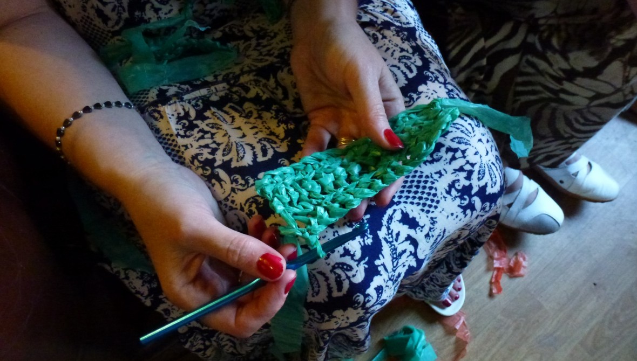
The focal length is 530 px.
depth at the crocheted green swatch: 36.0cm
straight-line distance the crocheted green swatch at (368,167) to the blue metal crochet hook at (252,285): 11.0cm
depth reading for the white sandal at (582,180): 68.8cm
the spot at pixel (9,27) distance from viewpoint: 37.1cm
d_depth(the orange plastic scrap at (503,262), the beaded bracelet at (80,116)): 30.5cm
distance camera to the spot at pixel (168,247): 33.2cm
the blue metal crochet hook at (252,285) depth value: 32.1cm
